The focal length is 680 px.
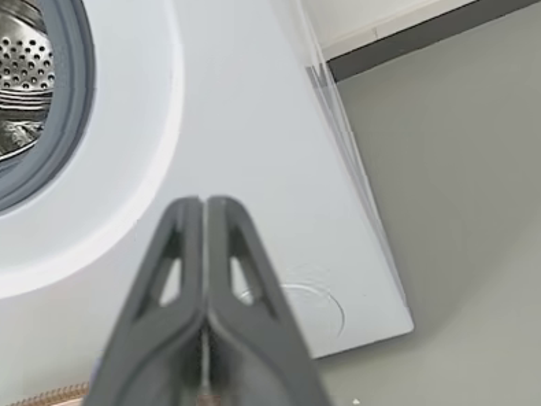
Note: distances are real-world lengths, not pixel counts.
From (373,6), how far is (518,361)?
0.647m

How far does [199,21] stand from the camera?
476mm

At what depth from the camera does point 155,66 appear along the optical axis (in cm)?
51.3

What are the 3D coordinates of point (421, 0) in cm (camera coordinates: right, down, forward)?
(23.7, -32.3, 110.4)

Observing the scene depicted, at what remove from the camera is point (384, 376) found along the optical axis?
701 mm

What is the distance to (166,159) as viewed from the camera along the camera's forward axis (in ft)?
1.801

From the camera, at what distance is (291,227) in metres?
0.595

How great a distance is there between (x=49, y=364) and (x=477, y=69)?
73.9 cm

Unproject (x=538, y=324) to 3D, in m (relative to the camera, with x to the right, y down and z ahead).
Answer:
(0.254, 0.115, 0.682)

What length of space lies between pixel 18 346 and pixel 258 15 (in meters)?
0.419

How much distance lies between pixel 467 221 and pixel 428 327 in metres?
0.157

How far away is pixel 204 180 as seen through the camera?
557 millimetres

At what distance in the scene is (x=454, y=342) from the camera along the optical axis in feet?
2.304

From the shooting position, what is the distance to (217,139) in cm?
53.6

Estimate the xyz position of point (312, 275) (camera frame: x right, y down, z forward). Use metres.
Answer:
(0.037, 0.065, 0.632)

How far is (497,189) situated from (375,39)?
0.394m

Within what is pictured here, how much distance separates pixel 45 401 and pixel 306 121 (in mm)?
359

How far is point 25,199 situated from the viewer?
0.587m
